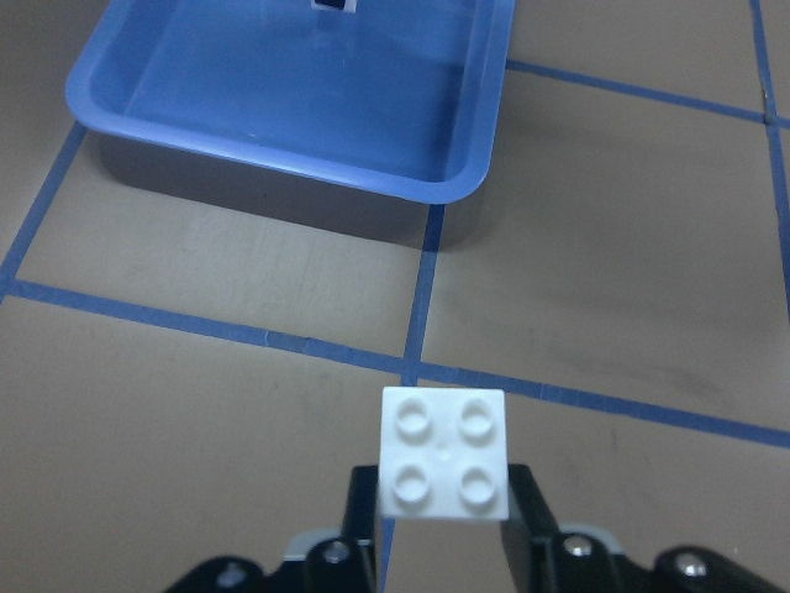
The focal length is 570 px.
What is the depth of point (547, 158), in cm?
39.8
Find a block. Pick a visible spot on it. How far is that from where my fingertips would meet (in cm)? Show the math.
Where the fingertips would meet: pixel (439, 503), depth ≈ 16.0 cm
Block: pixel (442, 462), depth ≈ 14.0 cm
Forward = object depth - fingertip depth = 14.0 - 16.0 = -2.0 cm
Right of the fingertips ≈ -0.1 cm
Down from the fingertips ≈ -1.7 cm
Total distance = sqrt(forward^2 + right^2 + down^2) = sqrt((-2.0)^2 + (-0.1)^2 + (-1.7)^2) = 2.6 cm
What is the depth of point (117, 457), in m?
0.30
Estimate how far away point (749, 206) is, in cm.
39.8
